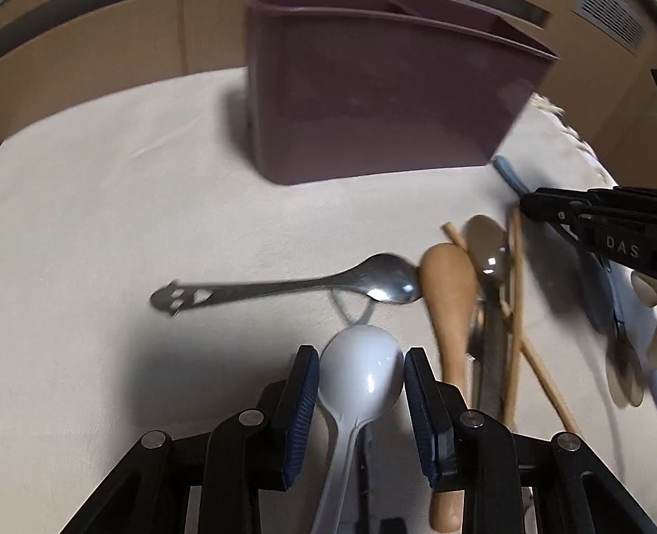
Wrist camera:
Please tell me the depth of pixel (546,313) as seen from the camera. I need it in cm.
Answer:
Around 16.3 cm.
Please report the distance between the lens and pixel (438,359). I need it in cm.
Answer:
Around 14.3 cm.
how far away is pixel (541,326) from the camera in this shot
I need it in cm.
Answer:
Around 15.8 cm.
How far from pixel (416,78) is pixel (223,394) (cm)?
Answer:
Around 17.3 cm.
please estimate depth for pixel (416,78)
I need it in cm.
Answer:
Around 14.4 cm.
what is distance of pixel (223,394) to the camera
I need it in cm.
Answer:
Around 12.5 cm.
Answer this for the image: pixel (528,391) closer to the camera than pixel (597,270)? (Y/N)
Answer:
Y.
